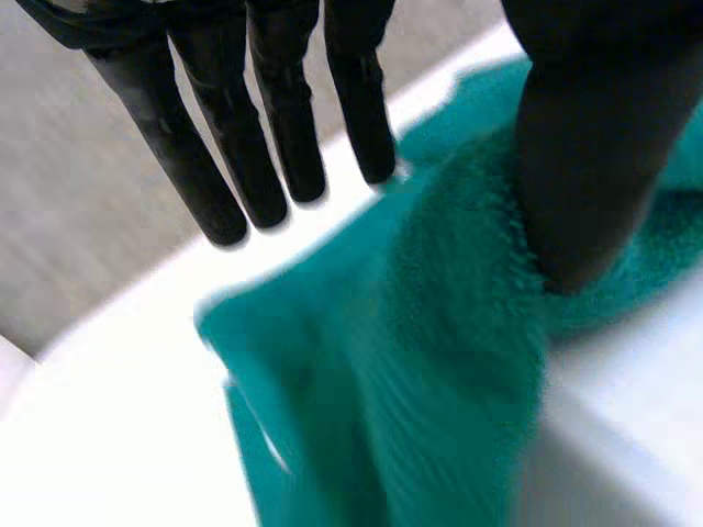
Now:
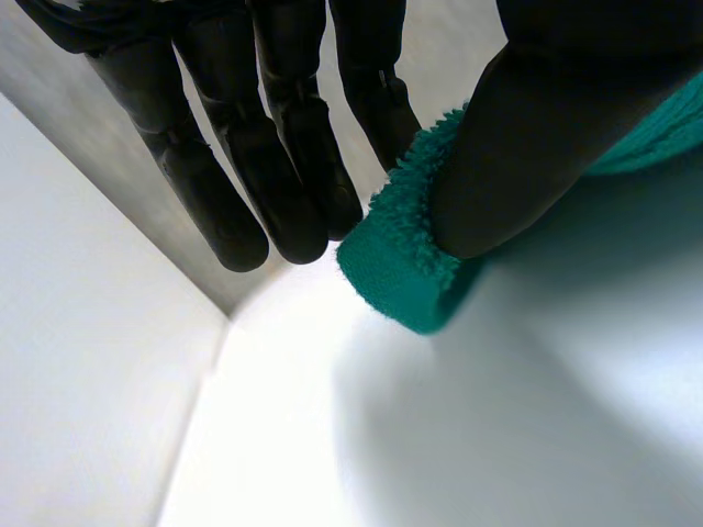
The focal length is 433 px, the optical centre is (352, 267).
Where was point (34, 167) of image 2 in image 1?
out of view
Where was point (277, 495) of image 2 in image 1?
out of view
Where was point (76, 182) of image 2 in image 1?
out of view
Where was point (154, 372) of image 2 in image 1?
out of view
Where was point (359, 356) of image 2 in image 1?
[103, 421]
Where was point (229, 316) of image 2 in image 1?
[34, 357]
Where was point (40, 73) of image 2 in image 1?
out of view
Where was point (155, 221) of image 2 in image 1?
out of view
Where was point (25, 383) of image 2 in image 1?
out of view
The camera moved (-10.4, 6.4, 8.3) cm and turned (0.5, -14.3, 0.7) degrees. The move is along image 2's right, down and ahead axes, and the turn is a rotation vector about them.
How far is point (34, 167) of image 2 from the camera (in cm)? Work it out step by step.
Match in image 1: out of view, so can't triangulate
Depth by eye ≈ 42.6 cm
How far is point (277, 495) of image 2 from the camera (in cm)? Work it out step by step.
Match in image 1: out of view, so can't triangulate
Depth by eye ≈ 21.7 cm
